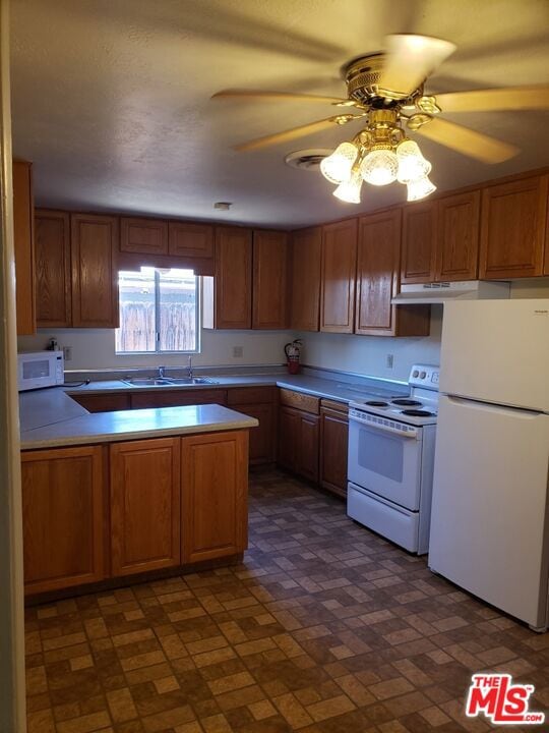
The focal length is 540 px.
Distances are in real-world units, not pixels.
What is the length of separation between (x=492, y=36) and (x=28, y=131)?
1924 mm

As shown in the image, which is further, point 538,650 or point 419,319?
point 419,319

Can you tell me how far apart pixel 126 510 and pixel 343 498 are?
1.94 metres

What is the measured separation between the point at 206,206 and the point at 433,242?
5.48ft

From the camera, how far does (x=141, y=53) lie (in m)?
1.68

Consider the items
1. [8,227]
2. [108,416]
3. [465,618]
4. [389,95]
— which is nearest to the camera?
[8,227]

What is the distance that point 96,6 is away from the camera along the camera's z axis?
1426 mm

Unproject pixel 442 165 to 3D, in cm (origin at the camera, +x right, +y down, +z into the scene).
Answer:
(88, -106, 286)

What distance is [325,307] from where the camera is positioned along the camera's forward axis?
15.8 ft

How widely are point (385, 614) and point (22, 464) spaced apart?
6.36 ft

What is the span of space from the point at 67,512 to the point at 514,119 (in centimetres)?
273

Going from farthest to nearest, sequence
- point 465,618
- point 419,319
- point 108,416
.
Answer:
point 419,319, point 108,416, point 465,618

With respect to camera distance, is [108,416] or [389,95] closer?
[389,95]

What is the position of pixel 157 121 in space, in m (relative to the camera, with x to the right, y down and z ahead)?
(-0.49, -1.02, 2.27)

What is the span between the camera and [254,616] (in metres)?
2.70

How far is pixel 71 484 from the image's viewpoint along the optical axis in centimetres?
278

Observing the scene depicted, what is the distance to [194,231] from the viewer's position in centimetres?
481

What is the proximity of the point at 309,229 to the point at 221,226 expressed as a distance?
31.9 inches

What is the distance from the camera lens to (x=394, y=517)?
3537 millimetres

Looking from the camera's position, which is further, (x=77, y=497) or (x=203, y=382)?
(x=203, y=382)

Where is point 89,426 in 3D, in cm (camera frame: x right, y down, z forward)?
(-101, 32, 296)

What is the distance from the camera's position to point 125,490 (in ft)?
9.57

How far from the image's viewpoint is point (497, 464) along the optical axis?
275 centimetres
